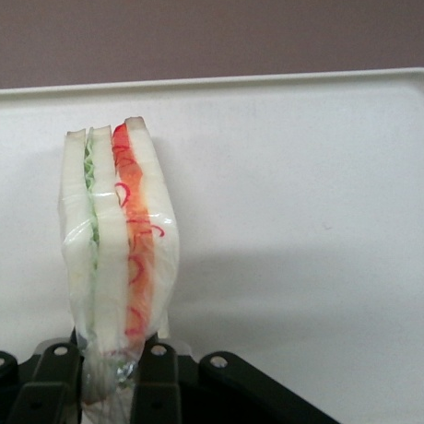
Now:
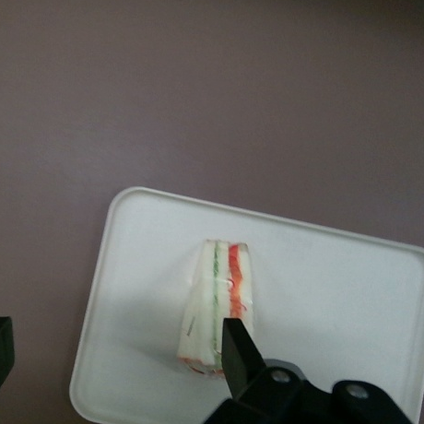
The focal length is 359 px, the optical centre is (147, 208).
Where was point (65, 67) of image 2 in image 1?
out of view
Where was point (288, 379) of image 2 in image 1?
on the gripper
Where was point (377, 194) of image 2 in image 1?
[335, 5]
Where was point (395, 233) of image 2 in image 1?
[377, 59]
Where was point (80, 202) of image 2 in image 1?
out of view
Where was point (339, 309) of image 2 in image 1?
[323, 198]
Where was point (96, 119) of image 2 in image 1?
out of view
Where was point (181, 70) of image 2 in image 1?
out of view
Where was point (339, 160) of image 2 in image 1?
out of view
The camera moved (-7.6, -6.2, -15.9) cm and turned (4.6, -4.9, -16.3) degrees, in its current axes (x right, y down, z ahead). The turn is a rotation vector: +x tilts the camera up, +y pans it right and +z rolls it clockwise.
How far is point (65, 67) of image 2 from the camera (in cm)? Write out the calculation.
In image 1: out of view, so can't triangulate
Estimated depth: about 42.7 cm
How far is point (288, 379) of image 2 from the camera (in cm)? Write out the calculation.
In image 1: it moves with the camera, so can't triangulate
Estimated depth: about 10.1 cm
